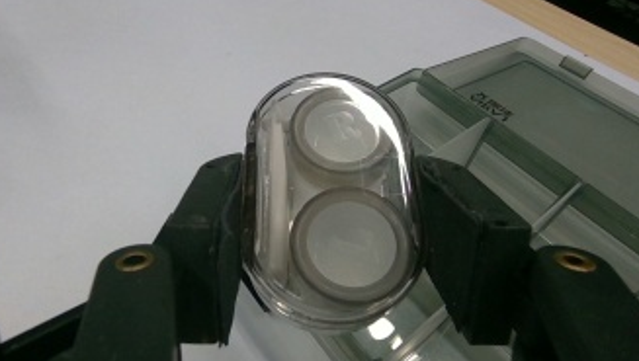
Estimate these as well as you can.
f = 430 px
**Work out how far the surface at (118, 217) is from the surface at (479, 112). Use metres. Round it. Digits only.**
0.19

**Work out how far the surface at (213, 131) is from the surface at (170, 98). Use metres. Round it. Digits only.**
0.04

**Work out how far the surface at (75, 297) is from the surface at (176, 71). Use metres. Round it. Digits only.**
0.16

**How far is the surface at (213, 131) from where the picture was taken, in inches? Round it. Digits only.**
10

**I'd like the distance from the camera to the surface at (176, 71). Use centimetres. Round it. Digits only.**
28

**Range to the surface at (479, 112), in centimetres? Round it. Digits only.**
21

